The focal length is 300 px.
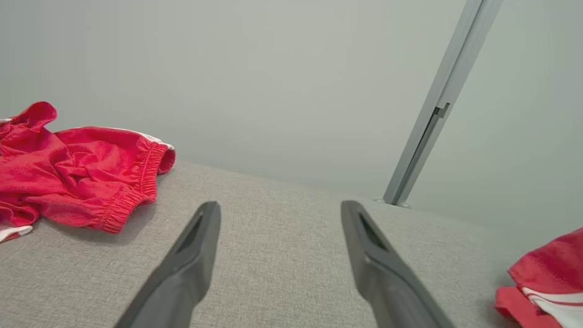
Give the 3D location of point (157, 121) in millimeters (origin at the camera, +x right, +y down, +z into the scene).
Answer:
(-298, -94, 681)

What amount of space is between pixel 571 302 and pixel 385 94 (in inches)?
19.38

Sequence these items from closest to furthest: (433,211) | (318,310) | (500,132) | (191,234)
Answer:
(191,234) < (318,310) < (500,132) < (433,211)

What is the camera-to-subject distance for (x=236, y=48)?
0.626m

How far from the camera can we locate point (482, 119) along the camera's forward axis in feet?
2.277

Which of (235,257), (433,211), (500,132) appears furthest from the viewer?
(433,211)

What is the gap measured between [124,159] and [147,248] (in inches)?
6.12

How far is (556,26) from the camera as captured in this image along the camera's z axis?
61.4 cm

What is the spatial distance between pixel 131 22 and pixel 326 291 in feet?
2.045

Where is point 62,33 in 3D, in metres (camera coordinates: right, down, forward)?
(-0.458, -0.262, 0.606)

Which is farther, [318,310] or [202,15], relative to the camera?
[202,15]

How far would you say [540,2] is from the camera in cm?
60.0

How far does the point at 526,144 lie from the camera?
2.332ft

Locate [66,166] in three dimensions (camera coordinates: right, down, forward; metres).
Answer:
(-0.234, 0.002, 0.309)

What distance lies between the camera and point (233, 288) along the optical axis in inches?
9.22

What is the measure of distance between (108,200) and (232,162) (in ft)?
1.562

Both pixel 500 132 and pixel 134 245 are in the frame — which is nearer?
pixel 134 245

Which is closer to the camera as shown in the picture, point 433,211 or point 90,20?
point 90,20

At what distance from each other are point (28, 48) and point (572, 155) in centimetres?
123.8

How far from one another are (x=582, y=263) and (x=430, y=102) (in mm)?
468

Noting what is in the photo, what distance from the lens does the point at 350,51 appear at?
63.2 centimetres

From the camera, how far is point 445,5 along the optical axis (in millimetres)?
602

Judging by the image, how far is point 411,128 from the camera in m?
0.696
